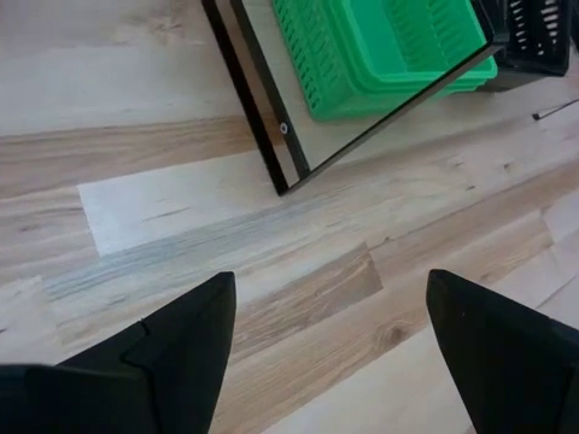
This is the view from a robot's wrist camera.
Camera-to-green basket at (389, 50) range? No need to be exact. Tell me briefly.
About 295 mm.
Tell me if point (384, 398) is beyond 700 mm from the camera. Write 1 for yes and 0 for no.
0
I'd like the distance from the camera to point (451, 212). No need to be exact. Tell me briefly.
Roughly 374 mm.
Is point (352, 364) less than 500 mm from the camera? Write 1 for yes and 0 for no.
1
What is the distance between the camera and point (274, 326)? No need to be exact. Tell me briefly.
Close to 261 mm.
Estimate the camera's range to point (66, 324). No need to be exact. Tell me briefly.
Around 207 mm.
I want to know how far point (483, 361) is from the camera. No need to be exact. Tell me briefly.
Somewhere near 79 mm.
